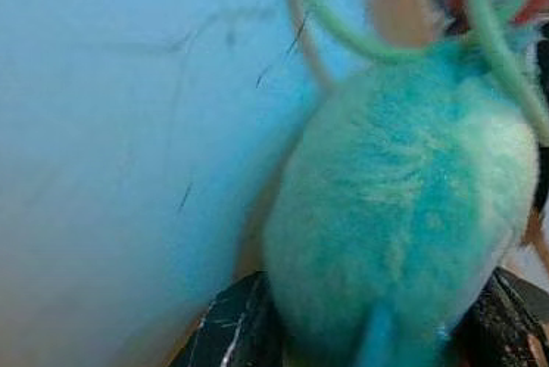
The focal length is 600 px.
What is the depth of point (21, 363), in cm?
8.6
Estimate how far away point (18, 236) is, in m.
0.08
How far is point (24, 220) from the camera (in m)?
0.08
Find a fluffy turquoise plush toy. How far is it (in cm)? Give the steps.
Pixel: (402, 204)
Edge pixels: (276, 200), (527, 216)
Size in pixels = sqrt((527 - 276)**2 + (216 - 200)**2) = 252 px
Real size ~ 3.7 cm
Distance = focal length * real size / size in pixels = 600 * 3.7 / 252 = 8.8 cm
